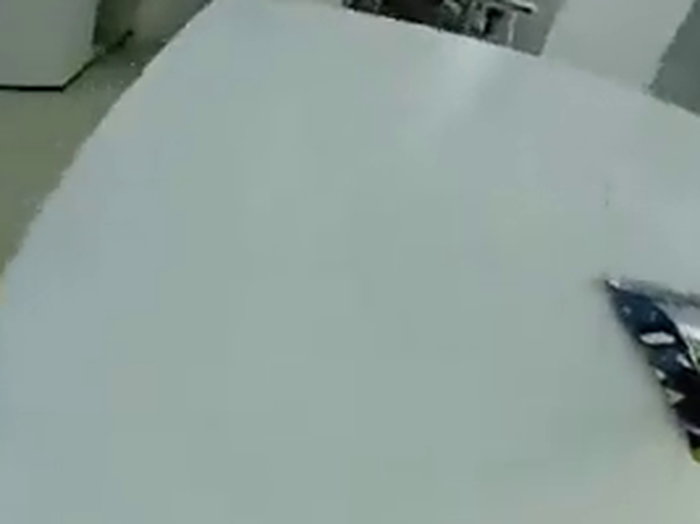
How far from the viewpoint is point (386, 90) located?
0.562 m

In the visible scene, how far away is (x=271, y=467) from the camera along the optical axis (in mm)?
195

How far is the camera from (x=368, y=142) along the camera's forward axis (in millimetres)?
442

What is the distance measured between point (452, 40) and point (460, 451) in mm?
808

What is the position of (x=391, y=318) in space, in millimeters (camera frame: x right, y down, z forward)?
(21, 28, 274)

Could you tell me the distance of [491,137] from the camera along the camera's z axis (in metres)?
0.514

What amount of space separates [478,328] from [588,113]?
55.9 centimetres

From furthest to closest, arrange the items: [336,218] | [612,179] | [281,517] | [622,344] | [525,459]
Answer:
[612,179] → [336,218] → [622,344] → [525,459] → [281,517]

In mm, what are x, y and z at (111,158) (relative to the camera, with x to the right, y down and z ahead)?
(-168, -70, 350)

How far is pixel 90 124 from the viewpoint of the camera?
1993mm

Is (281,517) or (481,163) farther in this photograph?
(481,163)

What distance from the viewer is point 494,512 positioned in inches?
7.47

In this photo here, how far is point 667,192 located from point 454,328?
39.0 cm

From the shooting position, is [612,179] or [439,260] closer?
[439,260]

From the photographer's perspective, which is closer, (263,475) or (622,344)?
(263,475)

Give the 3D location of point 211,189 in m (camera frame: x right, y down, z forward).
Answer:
(-0.089, -0.044, 0.339)

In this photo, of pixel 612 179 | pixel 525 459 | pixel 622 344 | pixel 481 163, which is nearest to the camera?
pixel 525 459

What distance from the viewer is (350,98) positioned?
20.48 inches

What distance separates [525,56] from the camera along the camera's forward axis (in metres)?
0.931

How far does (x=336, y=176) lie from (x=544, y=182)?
0.191 metres

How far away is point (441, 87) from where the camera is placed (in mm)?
619

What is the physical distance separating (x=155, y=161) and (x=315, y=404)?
21.8cm

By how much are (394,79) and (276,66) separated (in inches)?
5.28
